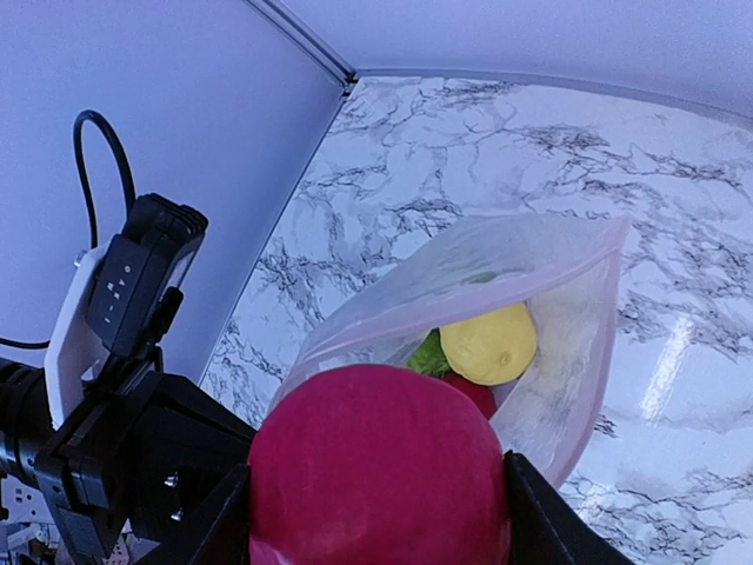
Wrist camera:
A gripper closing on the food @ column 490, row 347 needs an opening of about 7.0 centimeters.
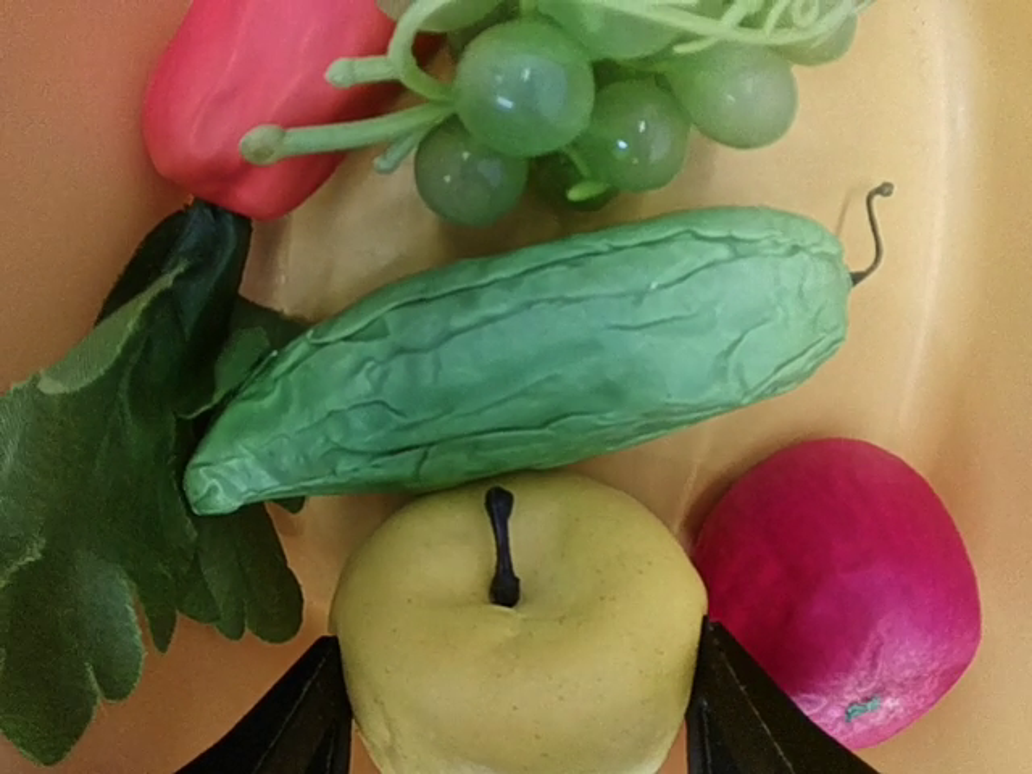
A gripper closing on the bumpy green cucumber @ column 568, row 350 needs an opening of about 3.7 centimeters.
